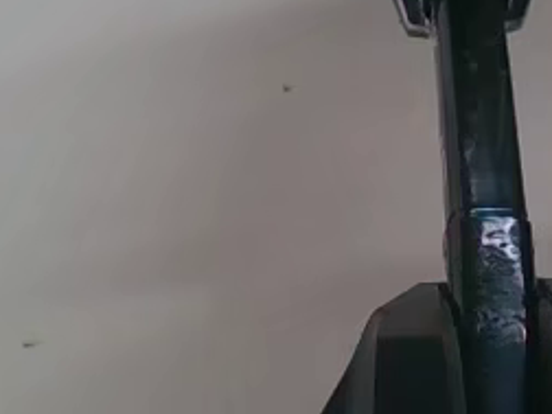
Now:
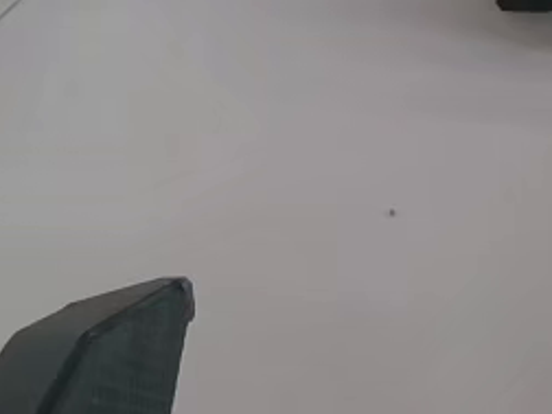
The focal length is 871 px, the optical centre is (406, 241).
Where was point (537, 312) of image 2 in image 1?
hidden
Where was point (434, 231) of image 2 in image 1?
[327, 101]
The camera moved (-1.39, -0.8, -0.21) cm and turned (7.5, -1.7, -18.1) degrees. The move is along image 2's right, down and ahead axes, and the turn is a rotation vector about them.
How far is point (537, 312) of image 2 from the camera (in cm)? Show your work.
Same point in image 1: hidden, so can't triangulate
Depth by eye ≈ 21.3 cm
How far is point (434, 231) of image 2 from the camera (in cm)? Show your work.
Same point in image 1: (327, 101)
Lens distortion: small
With the camera's turn undone = (327, 101) rotated by (-7.5, 1.7, 18.1) degrees = (382, 201)
Disparity in x = 382 - 434 = -52 px
Pixels from centre = 382 - 406 = -24 px
Depth = (focal length · move right - pixels from centre · move ahead) / disparity = (871 · (-1.39) - (-24) · (-0.21)) / (-52) = (-1210.69 - 5.04) / (-52) = -1215.73 / (-52) = 23.4 cm
